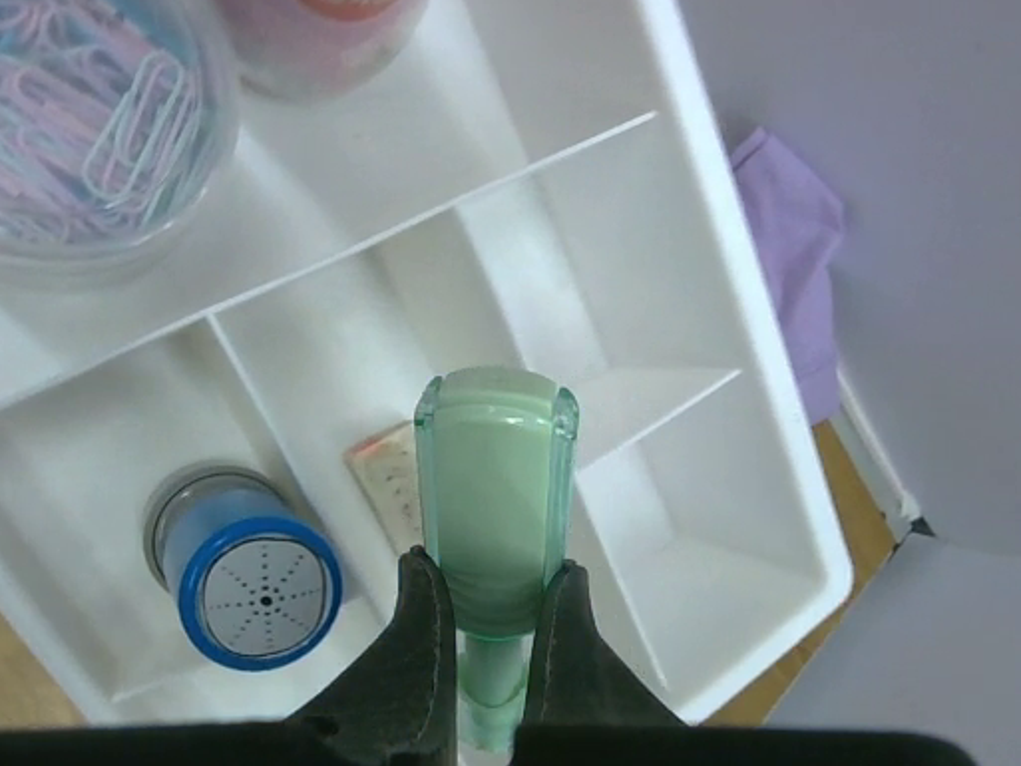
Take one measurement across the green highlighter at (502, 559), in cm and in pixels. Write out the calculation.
Real span ≈ 2.2 cm
Endpoints: (429, 552), (560, 565)
Apparent span = √((560 - 429)² + (565 - 552)²) = 132 px
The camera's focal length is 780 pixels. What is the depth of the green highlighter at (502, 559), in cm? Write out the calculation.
Distance = focal length · real span / apparent span = 780 · 2.2 / 132 = 13.0 cm
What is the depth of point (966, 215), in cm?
42.5
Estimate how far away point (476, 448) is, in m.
0.122
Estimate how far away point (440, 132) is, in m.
0.201
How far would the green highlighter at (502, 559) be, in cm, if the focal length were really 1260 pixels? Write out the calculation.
Distance = focal length · real span / apparent span = 1260 · 2.2 / 132 = 21.0 cm
